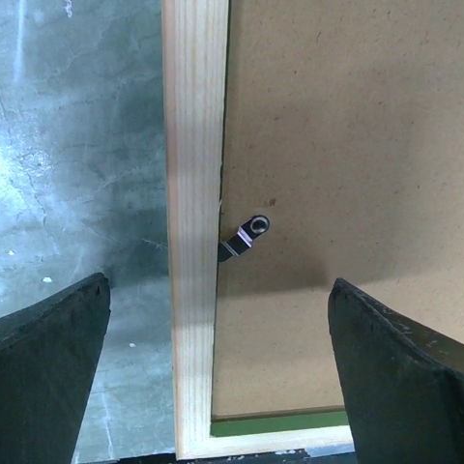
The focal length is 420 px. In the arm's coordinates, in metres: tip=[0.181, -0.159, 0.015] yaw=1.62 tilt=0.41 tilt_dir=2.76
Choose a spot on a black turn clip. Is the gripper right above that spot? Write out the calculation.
Black turn clip: at (232, 246)
Going straight down, the gripper lands at: (218, 283)
Gap right in the picture ≈ 0.005 m
Gap up in the picture ≈ 0.017 m
Picture right, in the arm's axes = (cos(yaw), sin(yaw)) = (cos(1.62), sin(1.62)) = (-0.049, 0.999)
Picture up, in the arm's axes = (-sin(yaw), cos(yaw)) = (-0.999, -0.049)
Move = gap right · picture right + gap up · picture up = 0.005 · (-0.049, 0.999) + 0.017 · (-0.999, -0.049) = (-0.017, 0.004) m
New position = tip + move = (0.181, -0.159) + (-0.017, 0.004) = (0.164, -0.155) m
Length of the move = √((-0.017)² + 0.004²) = 0.017 m
Lined up (within 0.02 m)? 0.017 < 0.02, so yes
